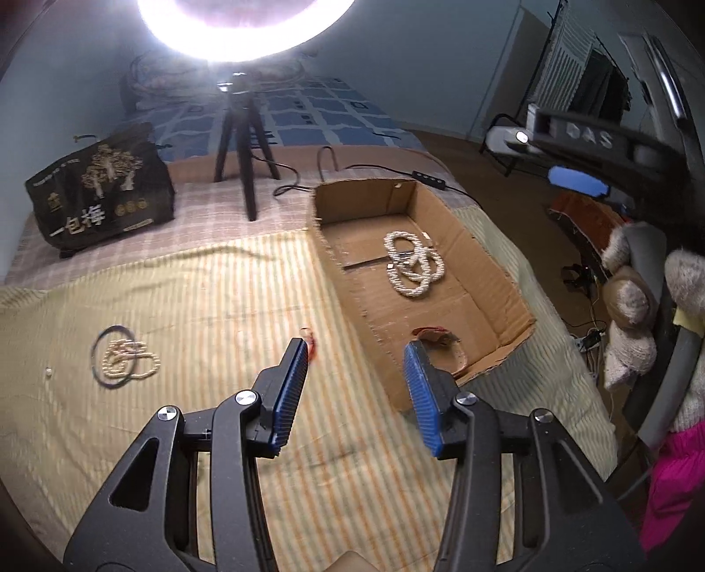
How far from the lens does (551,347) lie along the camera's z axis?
302mm

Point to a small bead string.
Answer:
(123, 358)

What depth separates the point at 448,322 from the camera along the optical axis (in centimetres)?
29.1

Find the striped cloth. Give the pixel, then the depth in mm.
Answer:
[198,308], 251 mm

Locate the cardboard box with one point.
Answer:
(506, 282)

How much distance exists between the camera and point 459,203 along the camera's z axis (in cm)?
47.7

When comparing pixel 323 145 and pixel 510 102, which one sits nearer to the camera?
pixel 323 145

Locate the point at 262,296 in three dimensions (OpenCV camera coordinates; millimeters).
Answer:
(-96, 19, 277)

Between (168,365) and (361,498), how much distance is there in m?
0.212

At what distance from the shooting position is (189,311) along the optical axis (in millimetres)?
246

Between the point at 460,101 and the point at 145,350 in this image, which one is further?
the point at 460,101

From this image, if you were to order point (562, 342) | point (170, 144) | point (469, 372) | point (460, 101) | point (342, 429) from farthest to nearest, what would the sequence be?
point (460, 101)
point (170, 144)
point (562, 342)
point (469, 372)
point (342, 429)

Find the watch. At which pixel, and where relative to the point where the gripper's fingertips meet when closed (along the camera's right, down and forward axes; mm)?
(440, 347), offset (90, 37, 136)

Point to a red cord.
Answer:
(310,341)

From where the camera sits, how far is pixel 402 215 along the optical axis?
401mm

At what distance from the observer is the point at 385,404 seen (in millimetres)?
229

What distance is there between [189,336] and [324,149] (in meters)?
0.447

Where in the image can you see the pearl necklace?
[414,266]

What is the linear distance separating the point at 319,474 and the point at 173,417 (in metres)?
0.171

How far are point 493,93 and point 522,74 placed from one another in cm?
37.1

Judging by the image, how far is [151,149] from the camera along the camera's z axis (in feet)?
0.792

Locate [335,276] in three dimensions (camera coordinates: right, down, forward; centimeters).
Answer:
(-1.8, -0.2, 26.6)

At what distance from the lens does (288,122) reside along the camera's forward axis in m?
0.645
